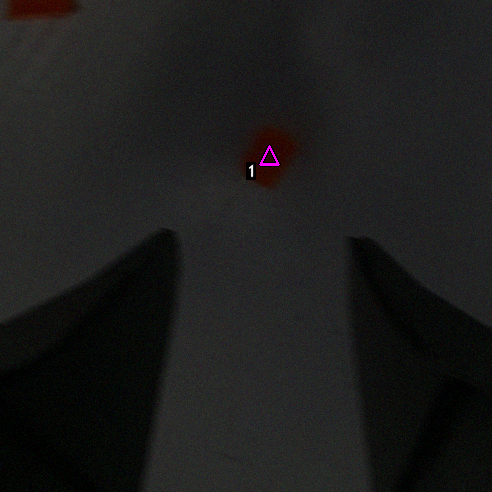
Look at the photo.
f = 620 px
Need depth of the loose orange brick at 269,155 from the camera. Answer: around 18.5 cm
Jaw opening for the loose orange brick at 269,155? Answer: around 1.3 cm
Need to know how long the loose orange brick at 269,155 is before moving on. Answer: around 1.9 cm
